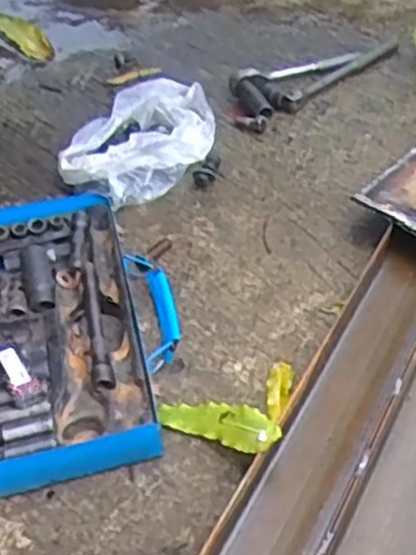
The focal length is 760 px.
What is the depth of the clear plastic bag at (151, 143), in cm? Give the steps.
Endpoints: (75, 189), (200, 84)
True size: about 18.9 cm
Size in the image = sqrt((200 - 75)^2 + (189 - 84)^2) = 163 px
Distance from the camera = focal length * true size / size in the image = 760 * 18.9 / 163 = 88.1 cm
